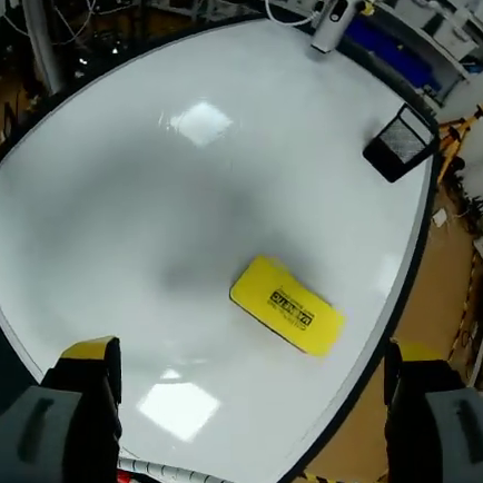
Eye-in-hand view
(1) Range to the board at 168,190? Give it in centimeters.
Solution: about 23.9 cm
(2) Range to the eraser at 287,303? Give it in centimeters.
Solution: about 20.4 cm
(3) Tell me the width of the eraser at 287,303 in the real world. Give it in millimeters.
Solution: about 50 mm
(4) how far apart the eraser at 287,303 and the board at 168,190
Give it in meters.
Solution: about 0.168 m
